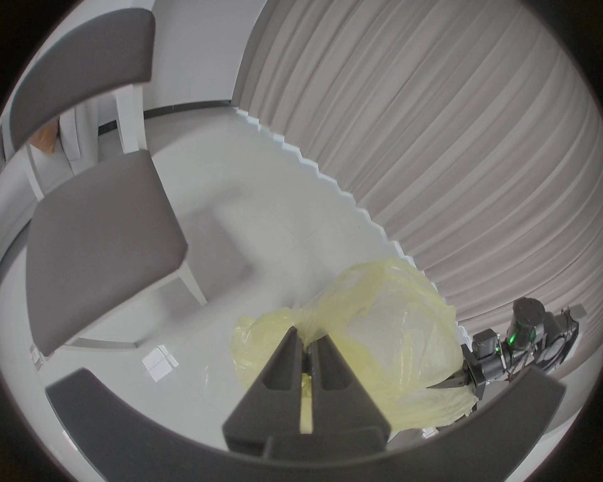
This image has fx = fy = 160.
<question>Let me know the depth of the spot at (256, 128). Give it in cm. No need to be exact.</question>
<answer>I'd say 142 cm.</answer>
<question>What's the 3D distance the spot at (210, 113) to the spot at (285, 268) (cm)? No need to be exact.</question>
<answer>~181 cm</answer>
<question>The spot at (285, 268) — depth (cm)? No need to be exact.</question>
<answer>Looks like 78 cm.</answer>
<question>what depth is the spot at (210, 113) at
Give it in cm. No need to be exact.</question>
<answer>Maybe 130 cm.</answer>
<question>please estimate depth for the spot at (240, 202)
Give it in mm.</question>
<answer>865 mm.</answer>
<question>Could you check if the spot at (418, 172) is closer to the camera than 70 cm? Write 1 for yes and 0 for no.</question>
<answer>0</answer>
